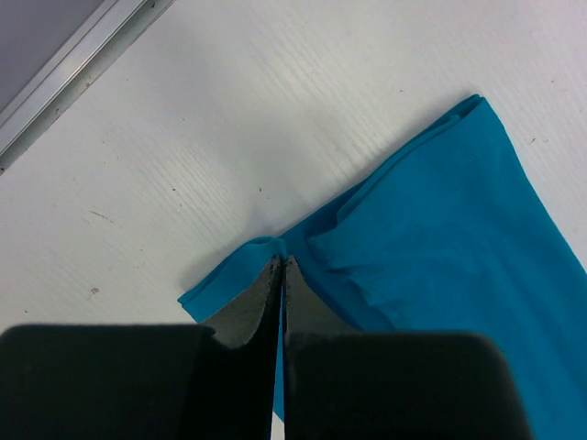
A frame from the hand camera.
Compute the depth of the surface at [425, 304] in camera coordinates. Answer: Maybe 214 millimeters.
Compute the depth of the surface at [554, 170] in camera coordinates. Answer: Maybe 196 millimeters.
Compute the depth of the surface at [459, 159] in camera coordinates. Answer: Maybe 188 millimeters.
